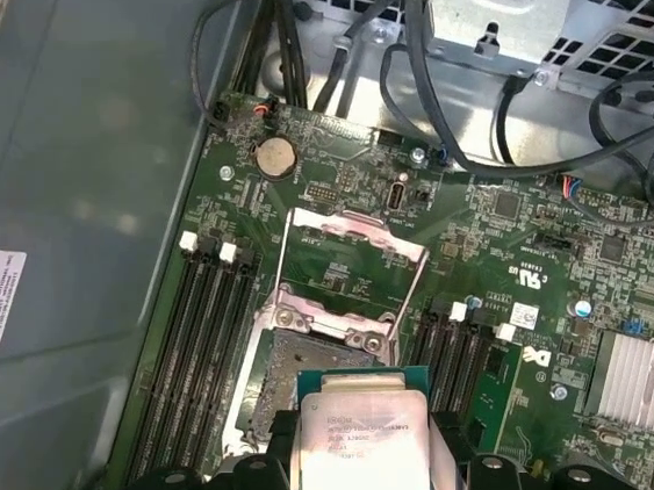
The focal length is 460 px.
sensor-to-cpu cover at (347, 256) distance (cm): 23.9
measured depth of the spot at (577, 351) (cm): 22.8
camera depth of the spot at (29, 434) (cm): 17.0
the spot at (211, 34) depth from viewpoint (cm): 22.4
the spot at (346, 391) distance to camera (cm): 15.7
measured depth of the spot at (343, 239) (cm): 23.9
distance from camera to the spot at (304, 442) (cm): 15.2
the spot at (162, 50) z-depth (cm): 18.3
